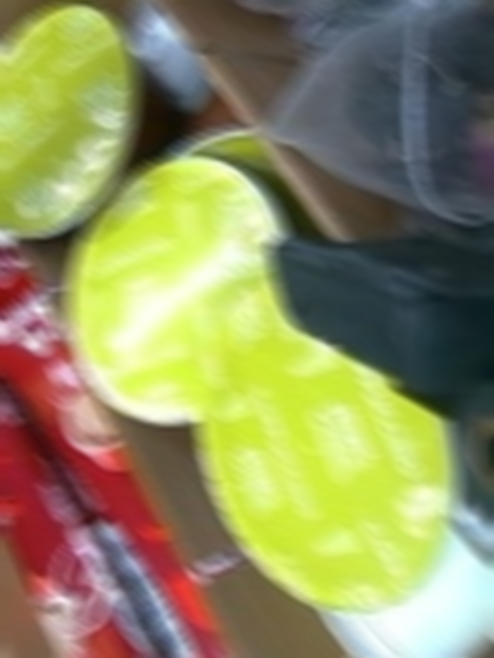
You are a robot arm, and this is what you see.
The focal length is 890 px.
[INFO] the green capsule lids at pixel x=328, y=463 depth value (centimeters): 14.3
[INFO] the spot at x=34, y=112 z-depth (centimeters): 19.5
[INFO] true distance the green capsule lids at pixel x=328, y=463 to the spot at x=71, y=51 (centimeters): 10.7
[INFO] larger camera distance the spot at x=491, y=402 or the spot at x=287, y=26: spot at x=287, y=26
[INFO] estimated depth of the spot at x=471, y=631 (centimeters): 17.1
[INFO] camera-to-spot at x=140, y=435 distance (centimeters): 18.7
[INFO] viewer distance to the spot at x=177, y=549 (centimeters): 17.9
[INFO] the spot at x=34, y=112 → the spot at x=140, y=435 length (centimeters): 7.4
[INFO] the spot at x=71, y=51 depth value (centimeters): 19.0
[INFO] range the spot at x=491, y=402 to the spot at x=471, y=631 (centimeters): 11.7
